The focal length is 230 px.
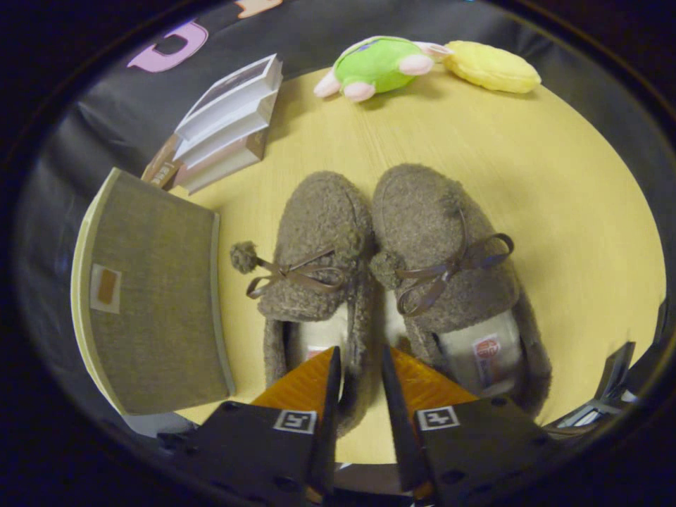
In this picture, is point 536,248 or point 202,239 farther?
point 202,239

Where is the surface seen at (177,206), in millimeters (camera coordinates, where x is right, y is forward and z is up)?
(-192, 220, 65)

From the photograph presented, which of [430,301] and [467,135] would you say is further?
[467,135]

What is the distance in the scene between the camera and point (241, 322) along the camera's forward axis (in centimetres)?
22.9

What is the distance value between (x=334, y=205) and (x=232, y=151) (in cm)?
22.9

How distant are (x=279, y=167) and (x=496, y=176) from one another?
0.266 m

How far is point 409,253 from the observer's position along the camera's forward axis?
12.0 cm

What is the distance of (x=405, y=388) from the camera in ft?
0.279

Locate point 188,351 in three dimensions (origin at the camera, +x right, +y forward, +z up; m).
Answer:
(-0.160, 0.183, -0.112)

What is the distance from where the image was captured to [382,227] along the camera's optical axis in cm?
14.6

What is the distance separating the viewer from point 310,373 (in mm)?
107

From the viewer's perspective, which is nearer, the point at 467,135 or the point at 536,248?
the point at 536,248

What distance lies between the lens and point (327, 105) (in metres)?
0.314

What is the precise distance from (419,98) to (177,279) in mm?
425

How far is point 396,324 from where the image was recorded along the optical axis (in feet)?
0.568

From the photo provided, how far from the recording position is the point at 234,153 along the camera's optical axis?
0.911 ft

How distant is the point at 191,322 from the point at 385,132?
1.124 feet
